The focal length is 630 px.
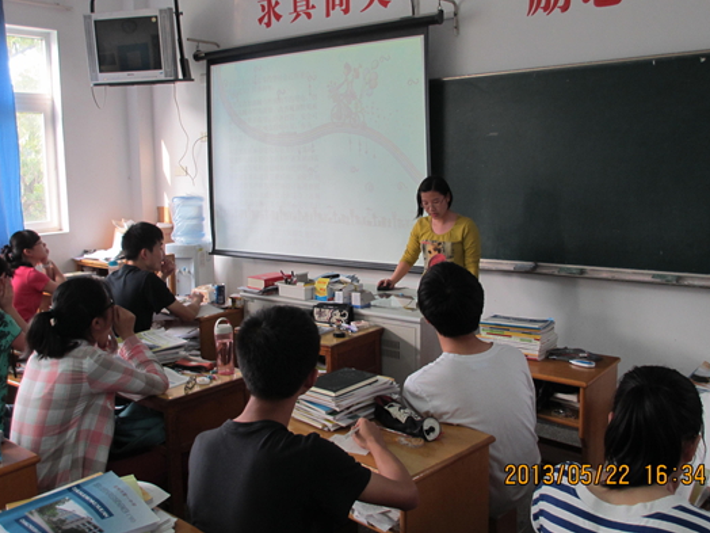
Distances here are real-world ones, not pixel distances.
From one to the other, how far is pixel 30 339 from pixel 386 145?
2820 mm

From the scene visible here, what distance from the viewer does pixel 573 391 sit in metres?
2.93

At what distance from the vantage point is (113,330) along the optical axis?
2.61 metres

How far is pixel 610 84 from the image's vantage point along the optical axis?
3.47 m

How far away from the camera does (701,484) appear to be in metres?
1.73

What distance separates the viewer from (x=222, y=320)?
12.9ft

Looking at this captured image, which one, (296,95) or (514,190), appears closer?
(514,190)

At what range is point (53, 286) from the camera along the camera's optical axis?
3.94 m

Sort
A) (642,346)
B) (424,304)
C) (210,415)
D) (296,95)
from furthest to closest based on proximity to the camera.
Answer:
(296,95) > (642,346) > (210,415) > (424,304)

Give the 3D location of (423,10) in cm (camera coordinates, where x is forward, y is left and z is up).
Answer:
(414, -45, 169)

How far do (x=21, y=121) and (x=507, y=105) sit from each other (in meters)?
4.24

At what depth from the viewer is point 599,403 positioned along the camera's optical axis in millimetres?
2892

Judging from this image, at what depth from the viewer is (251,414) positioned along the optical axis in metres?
1.49

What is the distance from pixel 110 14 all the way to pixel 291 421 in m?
4.07

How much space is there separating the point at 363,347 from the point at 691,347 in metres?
1.75

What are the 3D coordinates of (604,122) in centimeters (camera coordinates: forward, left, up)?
(351, -138, 79)

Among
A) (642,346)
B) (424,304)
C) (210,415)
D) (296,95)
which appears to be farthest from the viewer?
(296,95)

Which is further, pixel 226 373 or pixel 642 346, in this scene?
pixel 642 346

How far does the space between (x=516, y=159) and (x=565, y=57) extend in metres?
0.63

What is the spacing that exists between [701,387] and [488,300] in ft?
5.21

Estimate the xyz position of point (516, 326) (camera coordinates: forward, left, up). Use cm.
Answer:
(310, -78, -29)

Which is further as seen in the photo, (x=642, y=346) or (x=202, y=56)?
(x=202, y=56)

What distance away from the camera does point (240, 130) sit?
17.2 feet
